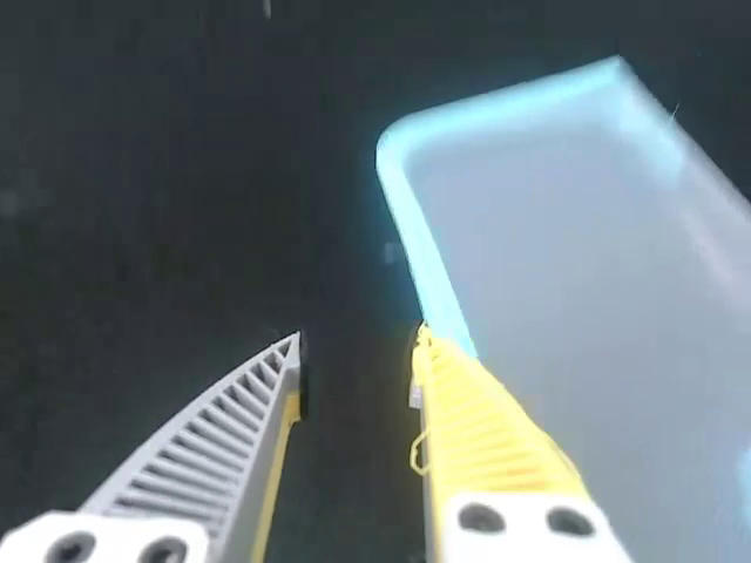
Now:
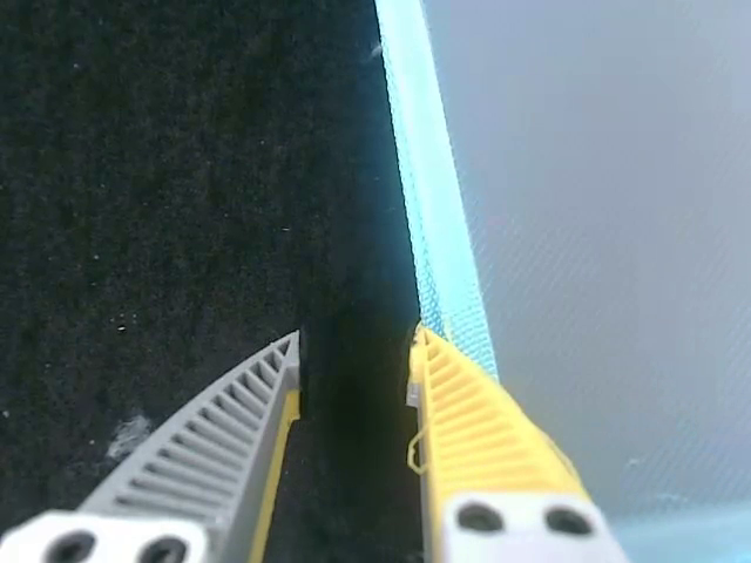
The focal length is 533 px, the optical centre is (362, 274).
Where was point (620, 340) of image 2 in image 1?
[585, 443]
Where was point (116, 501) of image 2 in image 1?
on the gripper
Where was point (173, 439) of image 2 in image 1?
on the gripper
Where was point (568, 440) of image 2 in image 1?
hidden
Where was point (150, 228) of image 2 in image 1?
hidden
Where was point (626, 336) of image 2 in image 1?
[589, 439]
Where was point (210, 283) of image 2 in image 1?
hidden
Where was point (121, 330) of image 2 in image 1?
hidden
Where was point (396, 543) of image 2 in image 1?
out of view
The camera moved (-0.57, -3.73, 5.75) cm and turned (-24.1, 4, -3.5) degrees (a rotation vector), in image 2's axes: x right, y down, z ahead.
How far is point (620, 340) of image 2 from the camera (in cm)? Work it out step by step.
In image 1: (585, 443)
Lens distortion: small
Corrected for the turn = (585, 443) rotated by (24.1, -4, 3.5) degrees = (530, 223)
Parallax in y = 223 - 340 = -117 px
Pixels from centre = 223 - 274 = -51 px
Depth = (focal length * move down - pixels from centre * move ahead) / parallax = (533 * (-3.73) - (-51) * 5.75) / (-117) = (-1988.09 - (-293.25)) / (-117) = -1694.84 / (-117) = 14.5 cm
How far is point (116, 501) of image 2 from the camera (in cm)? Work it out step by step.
In image 1: it moves with the camera, so can't triangulate
Depth by eye ~ 7.8 cm
